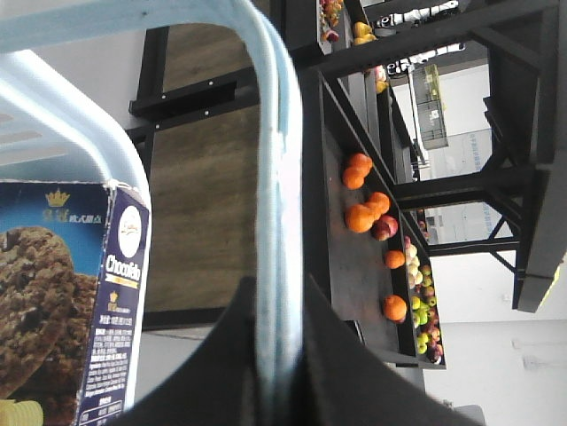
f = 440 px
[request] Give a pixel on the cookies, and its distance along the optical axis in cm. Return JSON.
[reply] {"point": [66, 301], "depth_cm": 23.5}
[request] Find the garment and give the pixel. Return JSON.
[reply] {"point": null}
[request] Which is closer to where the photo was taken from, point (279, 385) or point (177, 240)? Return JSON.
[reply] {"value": "point (279, 385)"}
